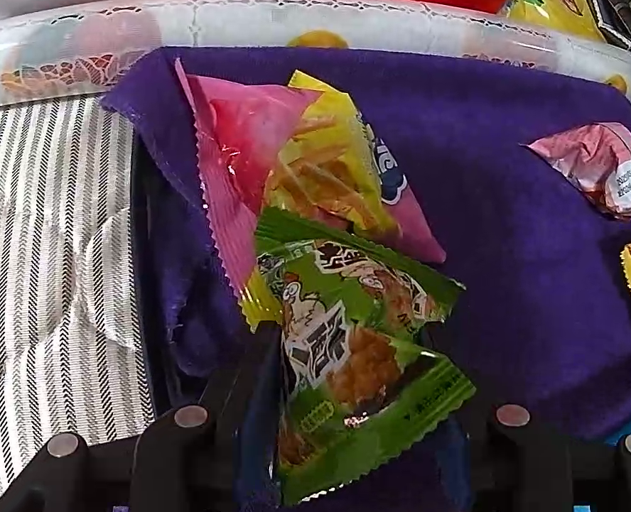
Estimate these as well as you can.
Is the spot at (472, 60) out past 4 inches from the camera? (yes/no)
=> yes
How far is the spot at (352, 304) from the spot at (176, 153)? No need to be exact. Don't use digits.
=> four inches
How far would I have to move to get from the spot at (543, 139) to the spot at (15, 82) in a straight line? No need to be exact. Don't use digits.
=> twelve inches
Estimate depth: the spot at (176, 153). No need to be exact. Don't use digits.
=> six inches
Could you estimate how far the spot at (619, 117) is from the camera? No need to be exact. Don't use digits.
=> ten inches
